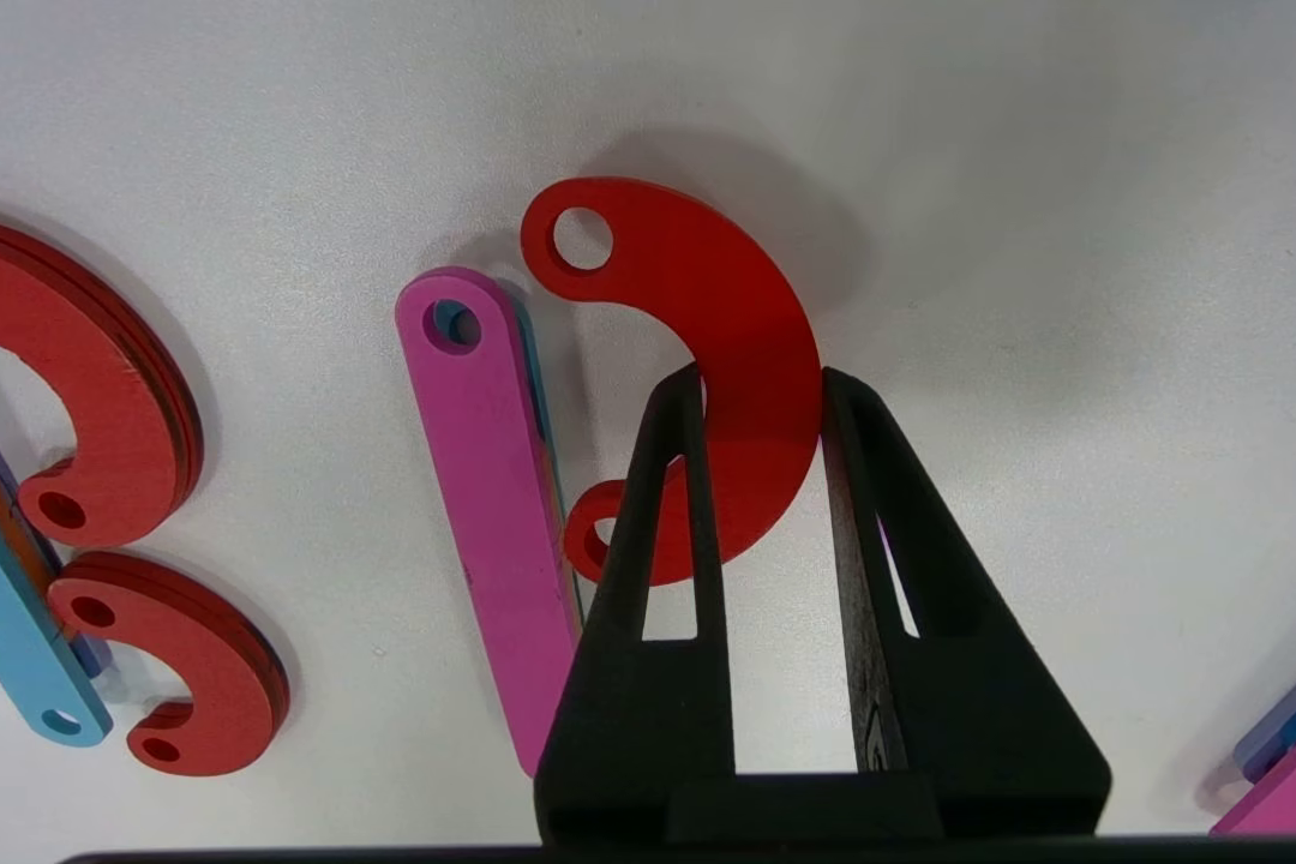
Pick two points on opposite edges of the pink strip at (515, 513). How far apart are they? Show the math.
True size ~ 2.2 cm
Endpoints: (452, 530), (557, 503)
Size in the image = sqrt((557 - 452)**2 + (530 - 503)**2) = 108 px
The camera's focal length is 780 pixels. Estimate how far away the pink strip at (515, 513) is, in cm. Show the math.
Depth = focal length * true size / size in the image = 780 * 2.2 / 108 = 15.9 cm
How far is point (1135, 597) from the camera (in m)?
0.154
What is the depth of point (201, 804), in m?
0.227
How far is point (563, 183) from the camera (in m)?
0.117
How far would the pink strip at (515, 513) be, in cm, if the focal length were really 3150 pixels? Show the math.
Depth = focal length * true size / size in the image = 3150 * 2.2 / 108 = 64.2 cm
